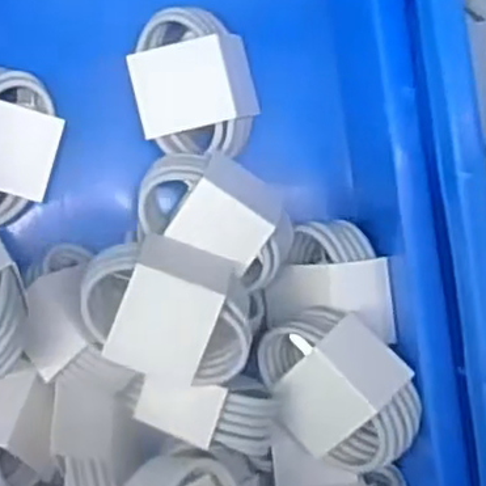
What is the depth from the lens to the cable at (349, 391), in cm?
33.6
